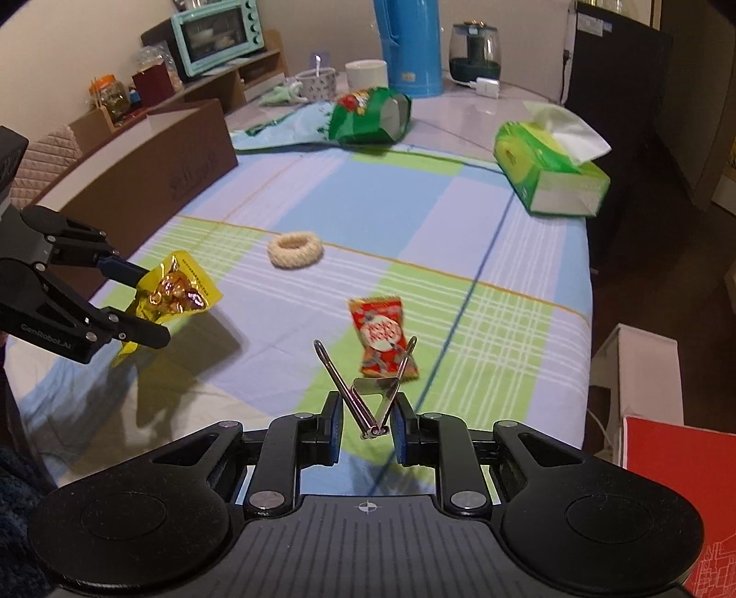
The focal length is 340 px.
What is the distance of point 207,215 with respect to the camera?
0.40 metres

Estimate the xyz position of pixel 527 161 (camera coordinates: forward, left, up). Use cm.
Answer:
(31.3, -17.3, 16.9)

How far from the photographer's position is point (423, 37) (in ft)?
1.64

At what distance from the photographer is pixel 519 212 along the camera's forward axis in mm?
342

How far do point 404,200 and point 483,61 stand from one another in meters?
0.55

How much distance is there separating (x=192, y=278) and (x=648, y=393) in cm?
90.4

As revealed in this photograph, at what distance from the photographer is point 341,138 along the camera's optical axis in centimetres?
44.3

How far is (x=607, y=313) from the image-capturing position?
43.81 inches

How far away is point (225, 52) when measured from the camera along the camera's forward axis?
101.0 cm

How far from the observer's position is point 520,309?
10.49 inches

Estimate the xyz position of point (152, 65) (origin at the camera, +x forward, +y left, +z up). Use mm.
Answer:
(733, 710, 841)

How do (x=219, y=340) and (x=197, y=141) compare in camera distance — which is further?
(x=197, y=141)

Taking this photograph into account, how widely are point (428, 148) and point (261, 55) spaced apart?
123.0 centimetres

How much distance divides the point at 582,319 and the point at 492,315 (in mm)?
86

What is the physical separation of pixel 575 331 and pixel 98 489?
0.31m

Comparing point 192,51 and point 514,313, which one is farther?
point 192,51

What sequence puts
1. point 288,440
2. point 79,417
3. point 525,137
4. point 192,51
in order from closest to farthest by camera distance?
point 288,440
point 79,417
point 525,137
point 192,51

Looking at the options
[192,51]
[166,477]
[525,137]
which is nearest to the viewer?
[166,477]

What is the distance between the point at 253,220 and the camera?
0.37 meters

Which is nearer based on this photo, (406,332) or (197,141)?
(406,332)

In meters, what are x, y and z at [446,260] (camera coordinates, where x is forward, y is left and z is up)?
(0.307, -0.073, 0.054)

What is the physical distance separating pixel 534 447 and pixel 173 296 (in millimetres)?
251

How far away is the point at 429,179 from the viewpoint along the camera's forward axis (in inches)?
15.33
